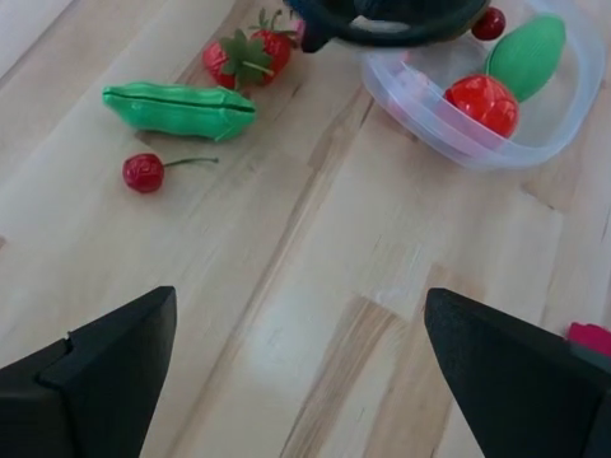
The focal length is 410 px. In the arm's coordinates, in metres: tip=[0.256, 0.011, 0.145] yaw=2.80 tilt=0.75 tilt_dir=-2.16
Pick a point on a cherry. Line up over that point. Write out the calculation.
Cherry: pixel (144, 172)
Going straight down, the gripper lands at: (229, 355)
Offset right in the image ≈ -0.058 m
Offset up in the image ≈ 0.103 m
Image right, in the arm's axes = (cos(yaw), sin(yaw)) = (cos(2.80), sin(2.80)) = (-0.942, 0.335)
Image up, in the arm's axes = (-sin(yaw), cos(yaw)) = (-0.335, -0.942)
Move = offset right · image right + offset up · image up = -0.058 · (-0.942, 0.335) + 0.103 · (-0.335, -0.942) = (0.020, -0.116) m
Goal = tip + move = (0.256, 0.011) + (0.020, -0.116) = (0.276, -0.105) m
Length of the move = √(0.020² + (-0.116)²) = 0.118 m
Lined up already (within 0.02 m)? 0.118 ≥ 0.02, so no
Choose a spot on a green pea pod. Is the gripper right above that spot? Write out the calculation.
Green pea pod: pixel (178, 108)
Going straight down, the gripper lands at: (229, 355)
Offset right in the image ≈ -0.041 m
Offset up in the image ≈ 0.142 m
Image right, in the arm's axes = (cos(yaw), sin(yaw)) = (cos(2.80), sin(2.80)) = (-0.942, 0.335)
Image up, in the arm's axes = (-sin(yaw), cos(yaw)) = (-0.335, -0.942)
Move = offset right · image right + offset up · image up = -0.041 · (-0.942, 0.335) + 0.142 · (-0.335, -0.942) = (-0.009, -0.147) m
Goal = tip + move = (0.256, 0.011) + (-0.009, -0.147) = (0.247, -0.136) m
Length of the move = √((-0.009)² + (-0.147)²) = 0.147 m
Lined up (within 0.02 m)? 0.147 ≥ 0.02, so no
